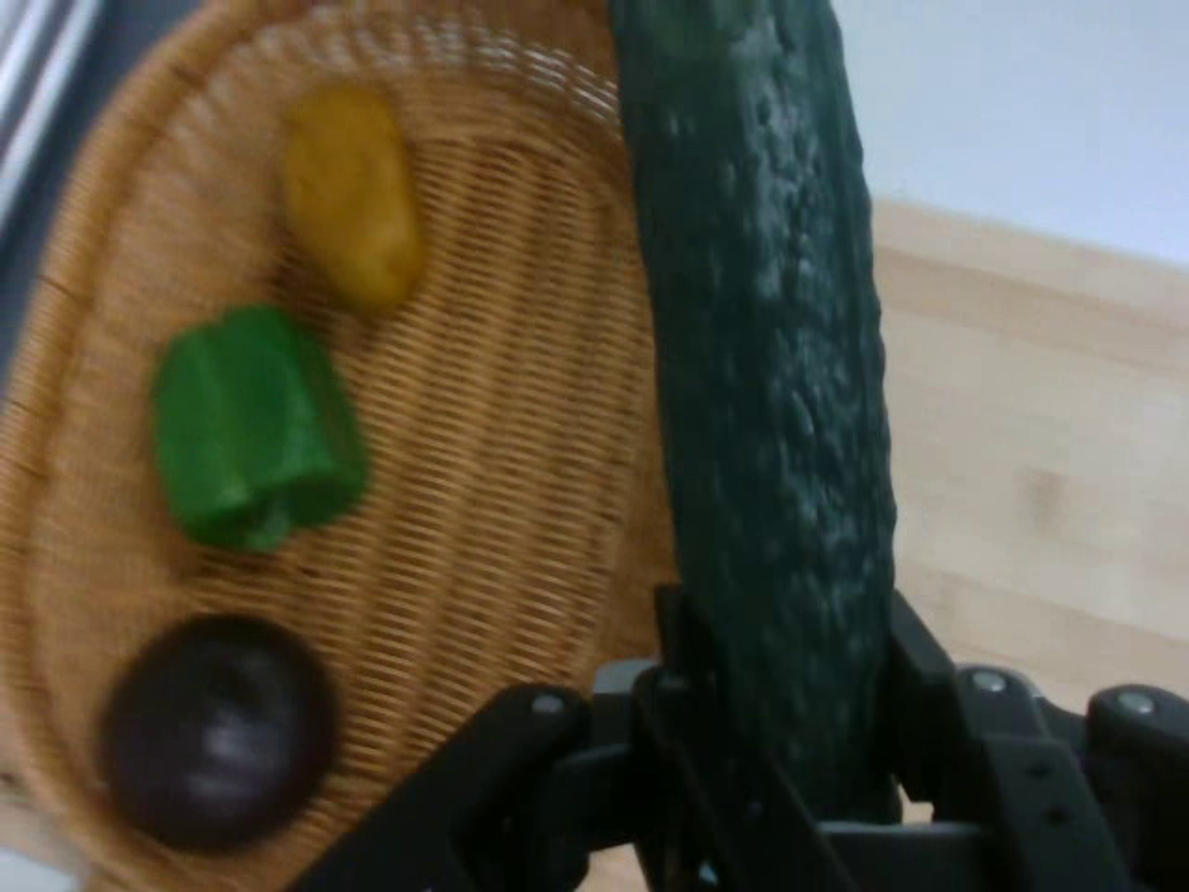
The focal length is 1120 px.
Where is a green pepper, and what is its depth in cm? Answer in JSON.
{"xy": [262, 456], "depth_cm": 39.0}
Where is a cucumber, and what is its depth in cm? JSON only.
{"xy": [753, 203], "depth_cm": 13.4}
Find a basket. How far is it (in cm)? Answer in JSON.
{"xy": [506, 549], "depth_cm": 43.5}
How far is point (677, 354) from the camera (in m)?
0.14
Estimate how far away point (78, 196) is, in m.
0.41
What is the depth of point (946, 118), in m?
0.46
